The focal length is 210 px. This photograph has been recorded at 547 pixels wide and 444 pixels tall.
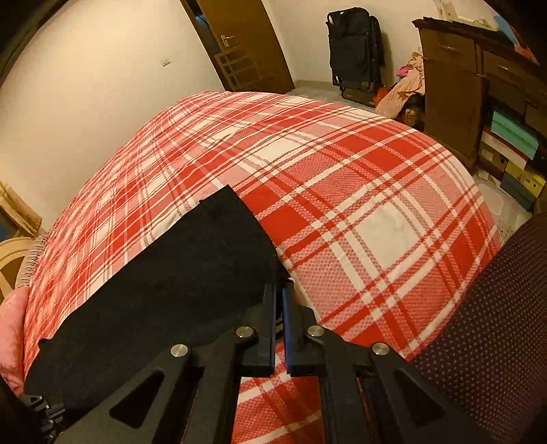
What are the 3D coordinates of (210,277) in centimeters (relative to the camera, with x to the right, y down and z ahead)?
(-5.4, 3.6, 16.9)

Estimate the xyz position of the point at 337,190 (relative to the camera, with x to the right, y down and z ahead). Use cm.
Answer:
(5.7, -4.1, 18.2)

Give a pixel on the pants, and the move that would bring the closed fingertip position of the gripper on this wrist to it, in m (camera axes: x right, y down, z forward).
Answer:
(164, 280), offset (-0.108, 0.008, 0.053)

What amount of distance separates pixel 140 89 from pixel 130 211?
2030 mm

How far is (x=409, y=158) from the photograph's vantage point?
0.590 ft

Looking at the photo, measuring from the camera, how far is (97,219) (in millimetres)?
390

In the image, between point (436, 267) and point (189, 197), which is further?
point (189, 197)

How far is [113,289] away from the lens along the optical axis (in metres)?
0.198

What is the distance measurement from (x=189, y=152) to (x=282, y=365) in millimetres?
393

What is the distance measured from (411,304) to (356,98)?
198.6 centimetres

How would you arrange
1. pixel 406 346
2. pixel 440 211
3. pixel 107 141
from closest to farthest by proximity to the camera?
1. pixel 406 346
2. pixel 440 211
3. pixel 107 141

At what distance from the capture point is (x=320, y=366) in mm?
64

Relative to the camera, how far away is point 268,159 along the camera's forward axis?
24.4 cm

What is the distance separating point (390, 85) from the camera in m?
1.195

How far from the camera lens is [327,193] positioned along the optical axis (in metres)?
0.184

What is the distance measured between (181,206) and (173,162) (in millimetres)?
181

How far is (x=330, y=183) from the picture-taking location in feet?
0.621

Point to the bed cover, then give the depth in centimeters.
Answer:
(376, 205), 16.3 centimeters

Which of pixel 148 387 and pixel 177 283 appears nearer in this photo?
pixel 148 387
